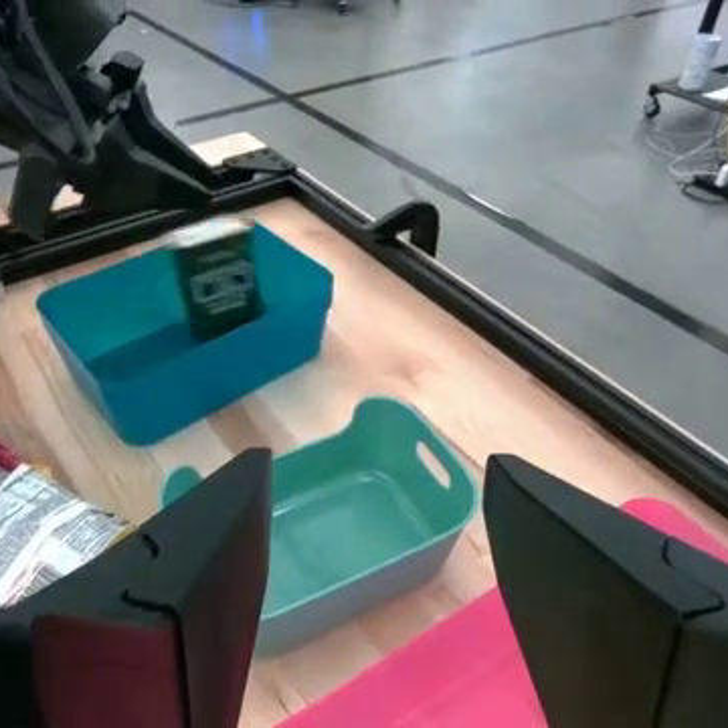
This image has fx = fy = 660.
- Compute the distance along the gripper's forward axis from the finger tips to the pink tray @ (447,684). No need to be exact. Don't use digits.
- Fifteen centimetres.
- Tool tip moves 60 centimetres along its heading. Still short of the small green box @ (209,243) afterwards? Write 1 for yes and 0 for no.
- 0
- What vertical jog, in the tool frame, puts the fingertips in line with the pink tray? No need to be exact. Don't use digits.
- Down twenty centimetres.
